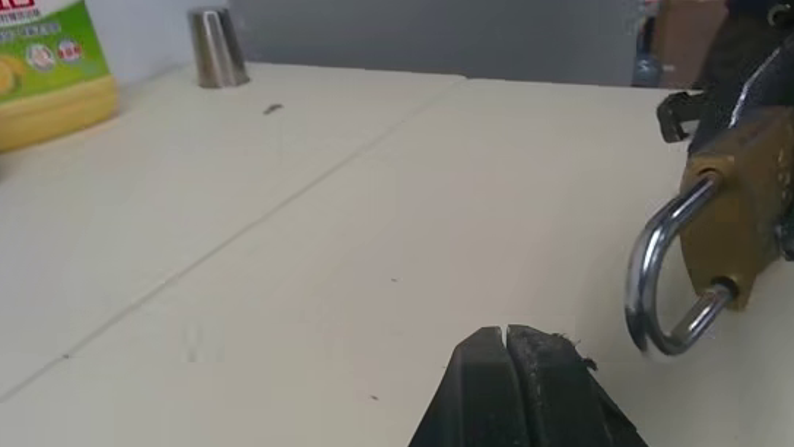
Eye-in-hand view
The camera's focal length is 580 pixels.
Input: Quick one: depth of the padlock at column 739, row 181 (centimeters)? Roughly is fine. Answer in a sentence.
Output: The range from the camera to the padlock at column 739, row 181 is 9cm.
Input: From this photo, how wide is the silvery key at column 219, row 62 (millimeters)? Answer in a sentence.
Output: The true width of the silvery key at column 219, row 62 is 45mm.
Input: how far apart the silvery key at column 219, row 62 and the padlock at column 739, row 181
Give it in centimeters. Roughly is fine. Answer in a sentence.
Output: From the silvery key at column 219, row 62 to the padlock at column 739, row 181 it is 67cm.
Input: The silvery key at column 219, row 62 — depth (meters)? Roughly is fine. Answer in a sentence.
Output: The camera is separated from the silvery key at column 219, row 62 by 0.63m.
